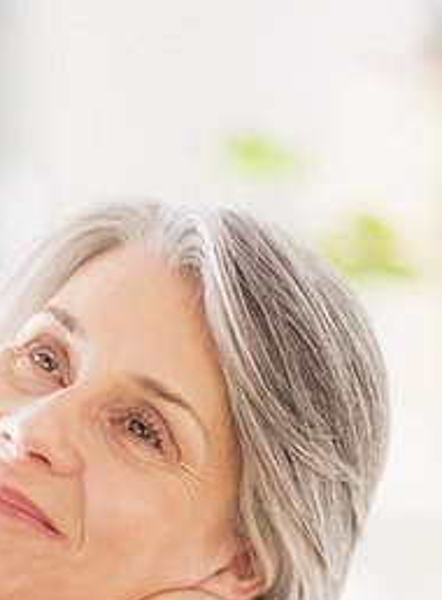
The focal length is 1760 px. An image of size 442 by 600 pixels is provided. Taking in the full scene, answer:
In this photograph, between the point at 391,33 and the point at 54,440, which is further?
the point at 391,33

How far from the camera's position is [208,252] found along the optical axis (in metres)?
1.44

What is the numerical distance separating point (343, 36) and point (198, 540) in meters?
1.74

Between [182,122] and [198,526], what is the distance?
5.55 ft

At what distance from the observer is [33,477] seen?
134 cm

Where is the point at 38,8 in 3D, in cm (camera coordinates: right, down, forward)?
(-31, -49, 299)

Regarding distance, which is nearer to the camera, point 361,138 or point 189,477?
point 189,477

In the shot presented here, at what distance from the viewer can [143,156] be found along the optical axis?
302 centimetres

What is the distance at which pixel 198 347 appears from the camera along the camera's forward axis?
1.42 m

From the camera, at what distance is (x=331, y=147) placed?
276 centimetres

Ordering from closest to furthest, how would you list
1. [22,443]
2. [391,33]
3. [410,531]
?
[22,443] < [410,531] < [391,33]

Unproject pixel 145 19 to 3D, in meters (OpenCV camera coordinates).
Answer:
(-0.13, -0.48, 3.04)

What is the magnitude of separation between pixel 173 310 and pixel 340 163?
1.32 metres

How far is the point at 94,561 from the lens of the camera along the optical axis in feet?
4.52

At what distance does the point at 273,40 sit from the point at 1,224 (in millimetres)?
566

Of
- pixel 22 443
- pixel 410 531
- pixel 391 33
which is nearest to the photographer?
pixel 22 443

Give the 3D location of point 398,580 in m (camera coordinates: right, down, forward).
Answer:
(0.24, 0.38, 2.37)

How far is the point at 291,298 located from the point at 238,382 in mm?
83

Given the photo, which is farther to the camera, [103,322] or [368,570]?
[368,570]

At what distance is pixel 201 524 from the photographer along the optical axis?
1438mm

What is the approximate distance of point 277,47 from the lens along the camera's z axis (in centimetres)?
308

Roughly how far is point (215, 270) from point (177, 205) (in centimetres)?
12

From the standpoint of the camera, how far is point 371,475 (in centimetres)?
151
